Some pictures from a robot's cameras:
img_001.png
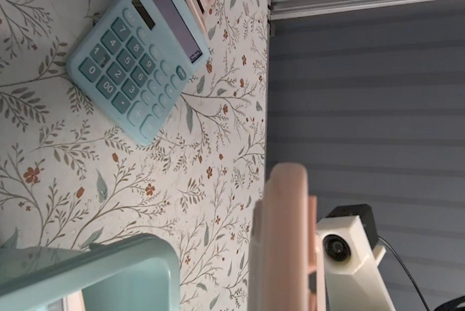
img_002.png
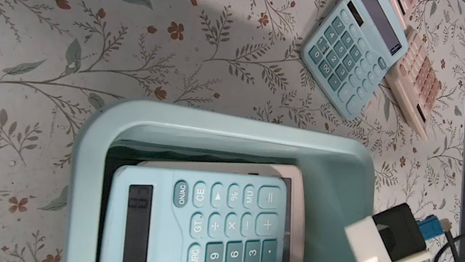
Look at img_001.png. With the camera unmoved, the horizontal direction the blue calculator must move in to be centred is right.
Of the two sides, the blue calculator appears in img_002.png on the right.
